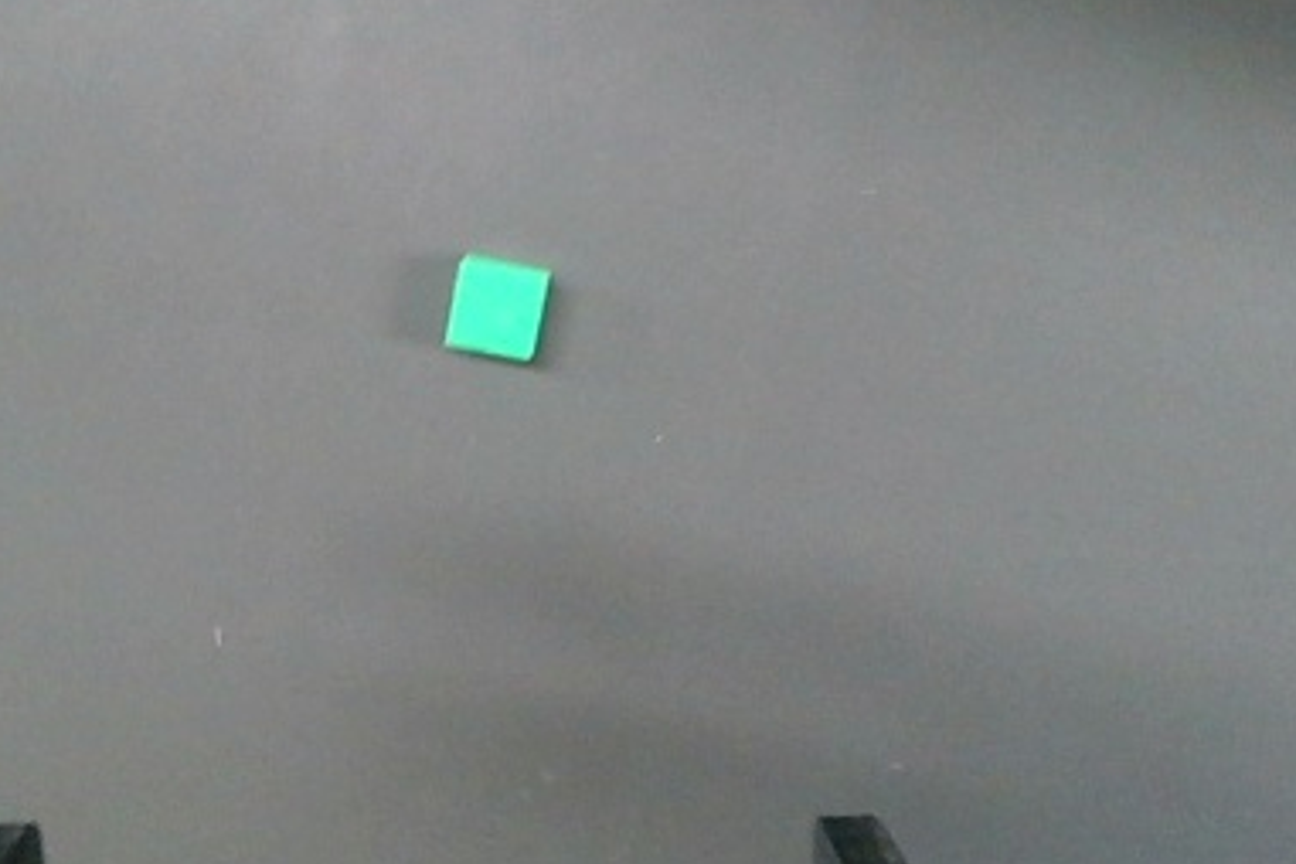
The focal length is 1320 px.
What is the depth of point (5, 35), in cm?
54.2
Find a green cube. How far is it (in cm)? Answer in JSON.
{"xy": [494, 318], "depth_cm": 52.9}
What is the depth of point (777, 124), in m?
0.549
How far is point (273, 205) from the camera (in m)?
0.554
